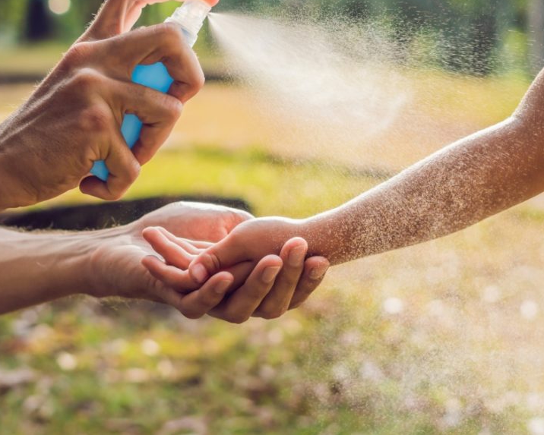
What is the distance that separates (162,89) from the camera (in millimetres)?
1723

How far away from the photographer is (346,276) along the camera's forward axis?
470cm

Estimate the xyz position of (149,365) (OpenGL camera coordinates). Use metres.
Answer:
(-0.64, -0.77, -4.47)

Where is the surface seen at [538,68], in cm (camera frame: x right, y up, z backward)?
(85, 47, -265)

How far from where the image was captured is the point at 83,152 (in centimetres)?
164

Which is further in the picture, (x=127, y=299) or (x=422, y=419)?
(x=422, y=419)

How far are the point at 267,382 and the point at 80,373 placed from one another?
0.95 meters

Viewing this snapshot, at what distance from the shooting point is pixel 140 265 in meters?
1.96

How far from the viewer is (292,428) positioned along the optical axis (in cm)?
381

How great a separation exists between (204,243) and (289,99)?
0.54m

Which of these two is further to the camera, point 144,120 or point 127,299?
point 127,299

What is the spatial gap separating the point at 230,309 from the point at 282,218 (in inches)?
8.7

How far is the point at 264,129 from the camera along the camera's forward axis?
9.95 feet

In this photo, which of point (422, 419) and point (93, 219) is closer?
point (422, 419)

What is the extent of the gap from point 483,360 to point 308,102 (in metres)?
1.66

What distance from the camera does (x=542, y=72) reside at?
147cm

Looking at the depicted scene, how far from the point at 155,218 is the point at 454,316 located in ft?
8.03

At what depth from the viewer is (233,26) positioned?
227 centimetres

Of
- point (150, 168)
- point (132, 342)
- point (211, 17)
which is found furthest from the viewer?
point (150, 168)

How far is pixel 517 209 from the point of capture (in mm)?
4676

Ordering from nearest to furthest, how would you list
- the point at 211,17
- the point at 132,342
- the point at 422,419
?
the point at 211,17
the point at 422,419
the point at 132,342

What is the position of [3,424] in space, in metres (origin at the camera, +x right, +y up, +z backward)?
(-1.19, -0.92, -3.85)

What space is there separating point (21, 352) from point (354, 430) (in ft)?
6.29
